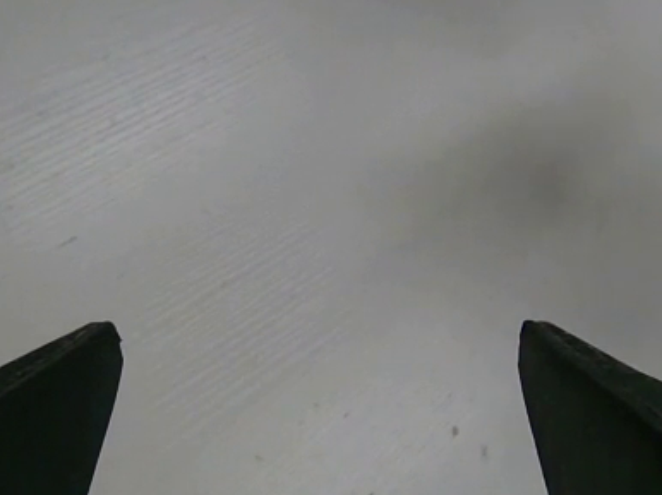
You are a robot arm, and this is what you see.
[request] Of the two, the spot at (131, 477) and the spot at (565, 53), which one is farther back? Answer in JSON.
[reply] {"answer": "spot at (565, 53)"}
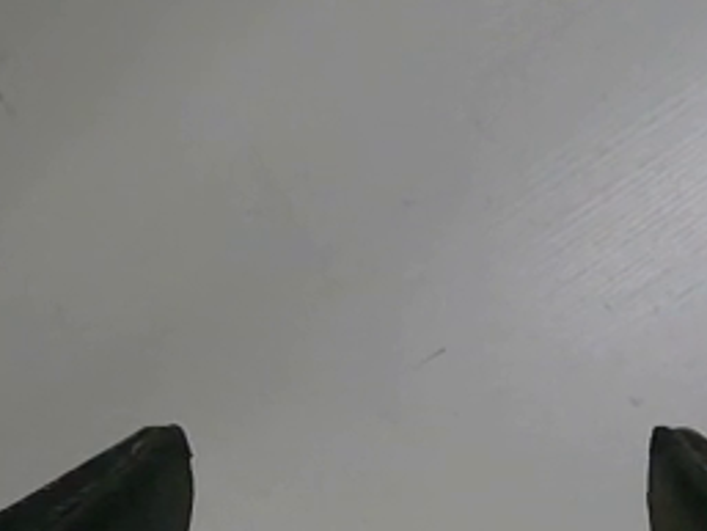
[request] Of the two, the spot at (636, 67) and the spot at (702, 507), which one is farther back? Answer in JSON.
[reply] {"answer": "spot at (636, 67)"}
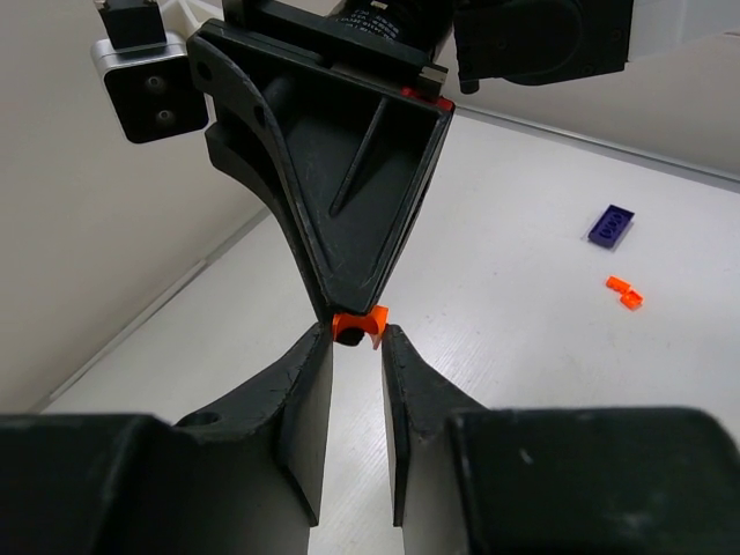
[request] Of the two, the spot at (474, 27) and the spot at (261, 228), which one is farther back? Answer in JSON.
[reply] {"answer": "spot at (261, 228)"}
